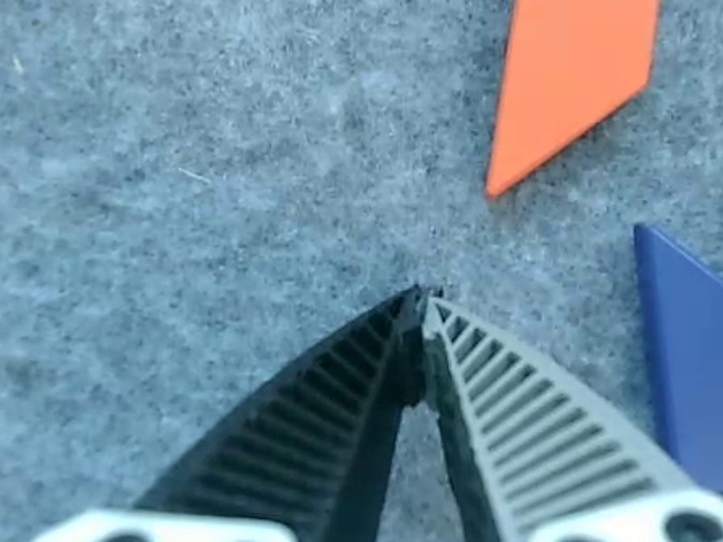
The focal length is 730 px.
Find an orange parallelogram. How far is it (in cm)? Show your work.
Location: (581, 42)
Endpoints: (515, 2), (654, 23)
Size in pixels = sqrt((654 - 515)^2 + (23 - 2)^2) = 141 px
True size ≈ 2.4 cm
Depth = focal length * true size / size in pixels = 730 * 2.4 / 141 = 12.4 cm
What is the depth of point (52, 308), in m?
0.13
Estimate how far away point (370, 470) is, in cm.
9.6
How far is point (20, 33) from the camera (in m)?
0.14
